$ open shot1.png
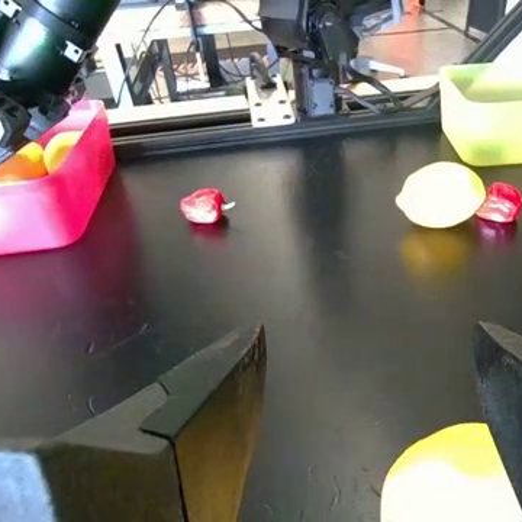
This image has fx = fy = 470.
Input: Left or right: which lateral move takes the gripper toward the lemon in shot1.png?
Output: right
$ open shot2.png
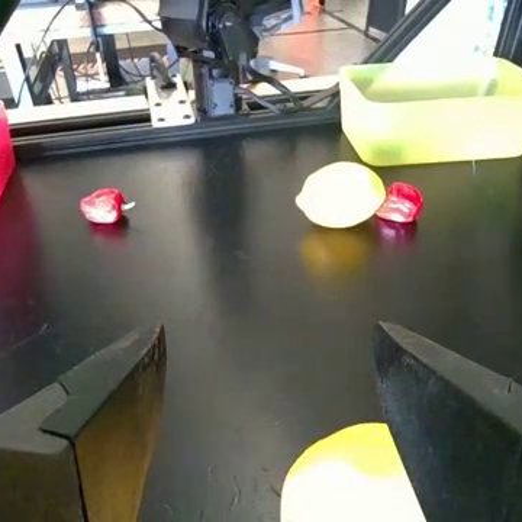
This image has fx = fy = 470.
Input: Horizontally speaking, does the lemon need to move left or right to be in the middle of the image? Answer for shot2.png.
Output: left
